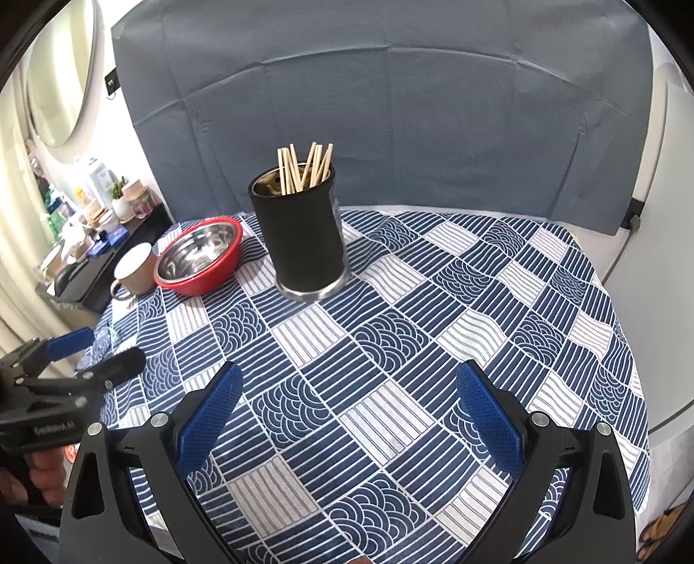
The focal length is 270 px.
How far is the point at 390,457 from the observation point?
0.732 ft

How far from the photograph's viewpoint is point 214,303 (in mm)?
388

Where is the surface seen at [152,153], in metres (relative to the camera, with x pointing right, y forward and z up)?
(-0.461, 0.449, 0.325)

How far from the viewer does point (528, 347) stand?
0.28m

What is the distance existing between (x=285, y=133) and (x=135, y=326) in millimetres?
443

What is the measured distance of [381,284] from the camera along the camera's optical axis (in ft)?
1.23

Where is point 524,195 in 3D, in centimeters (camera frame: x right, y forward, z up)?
(35.0, 41.3, 18.5)

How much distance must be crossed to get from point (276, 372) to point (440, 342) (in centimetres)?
20.1

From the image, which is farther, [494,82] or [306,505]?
[494,82]

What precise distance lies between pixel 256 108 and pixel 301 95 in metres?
0.09

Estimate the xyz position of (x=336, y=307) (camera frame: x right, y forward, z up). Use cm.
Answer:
(-1.2, 36.0, -2.4)

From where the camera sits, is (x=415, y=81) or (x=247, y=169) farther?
(x=247, y=169)

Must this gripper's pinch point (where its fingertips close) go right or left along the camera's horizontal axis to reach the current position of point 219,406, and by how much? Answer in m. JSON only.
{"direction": "left", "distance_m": 0.053}

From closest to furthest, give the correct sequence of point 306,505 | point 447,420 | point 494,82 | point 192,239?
point 306,505, point 447,420, point 494,82, point 192,239

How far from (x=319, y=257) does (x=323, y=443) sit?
219mm

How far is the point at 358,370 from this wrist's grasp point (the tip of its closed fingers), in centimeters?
17.4

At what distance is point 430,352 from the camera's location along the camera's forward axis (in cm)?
29.9

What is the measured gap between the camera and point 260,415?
26.5 centimetres

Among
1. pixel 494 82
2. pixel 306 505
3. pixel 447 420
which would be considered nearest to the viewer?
pixel 306 505

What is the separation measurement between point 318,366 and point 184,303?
10.49 inches

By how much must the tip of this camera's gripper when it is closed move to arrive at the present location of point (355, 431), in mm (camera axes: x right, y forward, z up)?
(10, 117, -109)

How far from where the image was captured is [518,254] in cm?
39.0

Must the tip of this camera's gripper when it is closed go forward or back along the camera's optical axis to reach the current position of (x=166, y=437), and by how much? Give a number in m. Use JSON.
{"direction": "back", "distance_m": 0.066}

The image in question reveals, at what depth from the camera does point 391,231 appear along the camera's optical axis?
0.45 m

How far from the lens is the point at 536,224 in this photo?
429mm

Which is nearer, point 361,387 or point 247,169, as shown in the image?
point 361,387

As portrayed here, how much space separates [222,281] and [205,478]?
0.976ft
